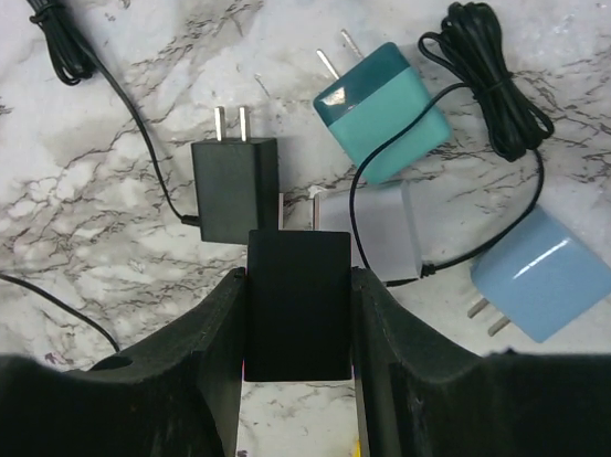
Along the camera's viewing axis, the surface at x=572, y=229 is 18.6 centimetres out.
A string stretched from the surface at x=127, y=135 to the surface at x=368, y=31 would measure 13.9 centimetres.
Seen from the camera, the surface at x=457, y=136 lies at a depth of 18.9 centimetres.
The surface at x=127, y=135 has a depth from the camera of 23.9 centimetres.
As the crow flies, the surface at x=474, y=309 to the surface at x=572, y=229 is 5.8 centimetres.
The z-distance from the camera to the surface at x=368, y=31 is 18.7 centimetres.
